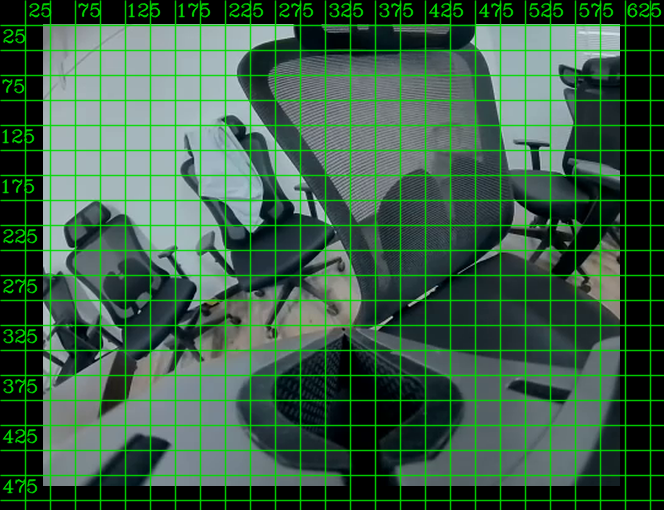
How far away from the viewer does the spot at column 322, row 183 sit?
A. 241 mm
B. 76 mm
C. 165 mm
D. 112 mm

A

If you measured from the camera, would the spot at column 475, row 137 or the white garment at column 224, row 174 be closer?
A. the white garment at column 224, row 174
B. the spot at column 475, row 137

B

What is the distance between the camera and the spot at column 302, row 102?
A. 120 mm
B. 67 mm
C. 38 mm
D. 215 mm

D

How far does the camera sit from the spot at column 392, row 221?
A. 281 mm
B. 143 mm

A

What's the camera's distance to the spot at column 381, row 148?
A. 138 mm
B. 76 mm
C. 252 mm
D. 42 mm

C

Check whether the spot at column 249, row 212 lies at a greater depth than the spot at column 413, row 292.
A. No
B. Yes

B

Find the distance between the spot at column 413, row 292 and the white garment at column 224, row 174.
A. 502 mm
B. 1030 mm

B

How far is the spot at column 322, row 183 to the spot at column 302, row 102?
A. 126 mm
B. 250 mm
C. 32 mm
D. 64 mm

A

